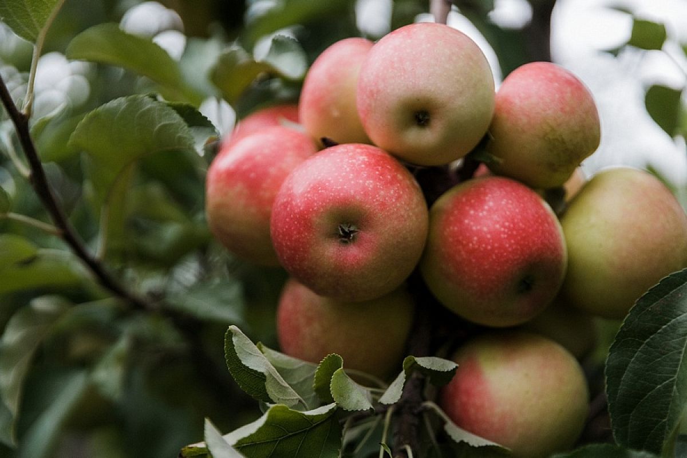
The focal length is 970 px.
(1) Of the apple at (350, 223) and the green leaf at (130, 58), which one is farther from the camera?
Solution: That's the green leaf.
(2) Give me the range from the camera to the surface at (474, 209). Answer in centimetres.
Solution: Depth: 43.7 centimetres.
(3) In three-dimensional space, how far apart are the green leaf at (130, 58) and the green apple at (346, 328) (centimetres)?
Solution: My estimate is 20.5 centimetres.
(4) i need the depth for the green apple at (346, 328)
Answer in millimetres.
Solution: About 455 millimetres from the camera.
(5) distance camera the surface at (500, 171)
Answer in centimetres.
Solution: It's about 45.7 centimetres away.
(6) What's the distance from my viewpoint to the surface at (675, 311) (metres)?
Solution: I'd estimate 0.418 metres.
